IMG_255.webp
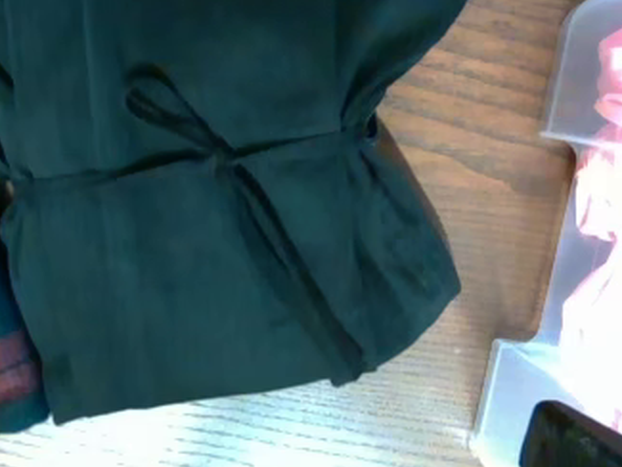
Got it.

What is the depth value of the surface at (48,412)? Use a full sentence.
The surface at (48,412) sits 27.2 cm from the camera.
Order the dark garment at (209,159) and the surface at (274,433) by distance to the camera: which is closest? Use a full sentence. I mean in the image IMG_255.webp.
Of the dark garment at (209,159) and the surface at (274,433), the shallower in depth is the dark garment at (209,159).
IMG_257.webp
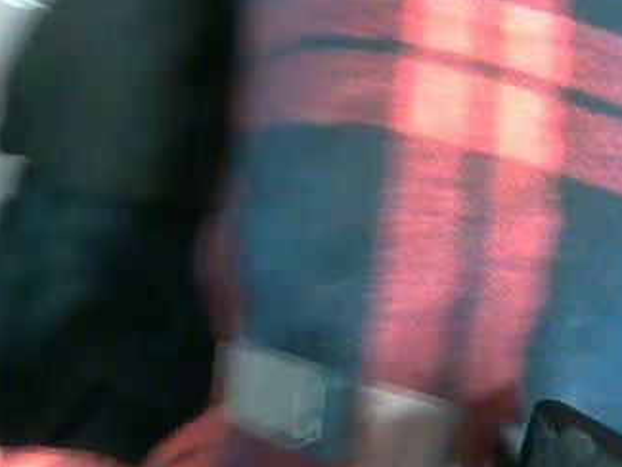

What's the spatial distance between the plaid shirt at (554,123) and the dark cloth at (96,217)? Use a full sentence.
Measured point to point, the plaid shirt at (554,123) and the dark cloth at (96,217) are 13.6 cm apart.
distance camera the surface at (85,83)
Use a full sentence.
The surface at (85,83) has a depth from the camera of 18.5 cm.
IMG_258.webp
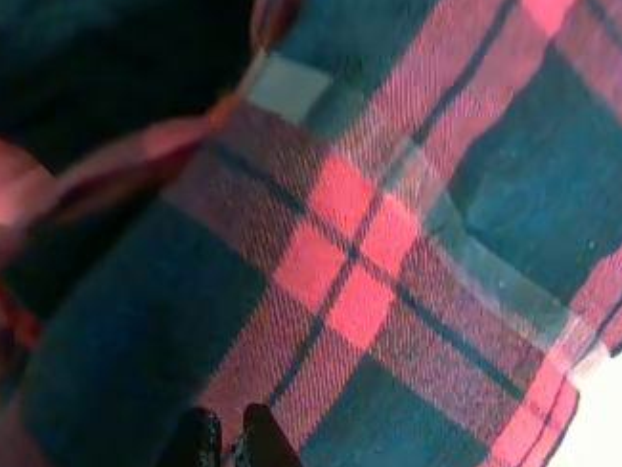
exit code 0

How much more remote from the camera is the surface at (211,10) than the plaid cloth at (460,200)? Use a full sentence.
The depth of the surface at (211,10) exceeds that of the plaid cloth at (460,200) by 7.5 cm.
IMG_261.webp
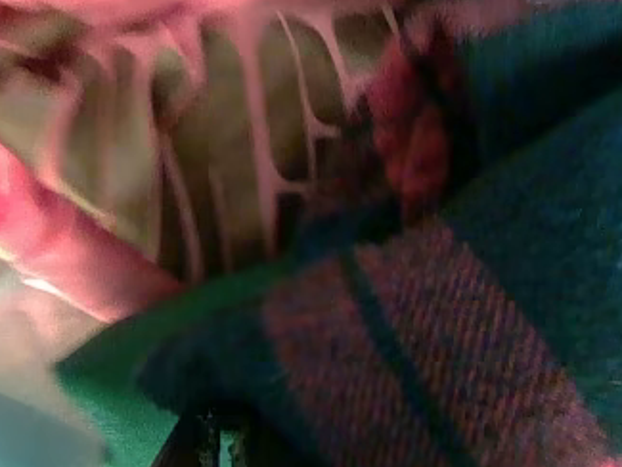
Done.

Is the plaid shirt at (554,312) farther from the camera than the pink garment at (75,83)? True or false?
False
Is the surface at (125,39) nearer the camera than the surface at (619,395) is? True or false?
False
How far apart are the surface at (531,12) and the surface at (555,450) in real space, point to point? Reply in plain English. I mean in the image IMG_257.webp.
Straight-line distance, the surface at (531,12) to the surface at (555,450): 8.1 cm.
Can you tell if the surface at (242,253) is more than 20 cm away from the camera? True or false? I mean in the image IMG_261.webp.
False
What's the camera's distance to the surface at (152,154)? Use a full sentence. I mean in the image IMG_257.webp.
The z-distance from the camera to the surface at (152,154) is 19.1 cm.
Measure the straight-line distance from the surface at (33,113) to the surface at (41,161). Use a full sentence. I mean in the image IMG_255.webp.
Between the surface at (33,113) and the surface at (41,161), the distance is 2.0 cm.
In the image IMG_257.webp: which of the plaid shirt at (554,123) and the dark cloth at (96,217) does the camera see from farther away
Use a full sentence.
Checking the plaid shirt at (554,123) against the dark cloth at (96,217), the farther from the camera turns out to be the dark cloth.
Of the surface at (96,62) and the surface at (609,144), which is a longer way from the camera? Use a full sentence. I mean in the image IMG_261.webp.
Seen from the camera, of the surface at (96,62) and the surface at (609,144) the further one is the surface at (96,62).
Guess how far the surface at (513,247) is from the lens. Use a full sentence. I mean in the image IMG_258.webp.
The estimated depth of the surface at (513,247) from the camera is 15.2 cm.
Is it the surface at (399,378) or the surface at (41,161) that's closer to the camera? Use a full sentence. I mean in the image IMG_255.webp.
Between the surface at (399,378) and the surface at (41,161), the lens is nearest to the surface at (41,161).
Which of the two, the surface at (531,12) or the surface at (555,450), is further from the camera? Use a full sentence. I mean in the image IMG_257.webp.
For the surface at (531,12) versus the surface at (555,450), the deeper object is the surface at (531,12).
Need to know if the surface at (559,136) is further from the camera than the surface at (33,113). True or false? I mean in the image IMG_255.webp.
True
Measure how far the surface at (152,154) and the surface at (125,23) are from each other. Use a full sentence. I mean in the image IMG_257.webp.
The distance of the surface at (152,154) from the surface at (125,23) is about 4.2 cm.
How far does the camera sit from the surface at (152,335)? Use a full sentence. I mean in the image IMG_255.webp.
The depth of the surface at (152,335) is 26.7 cm.
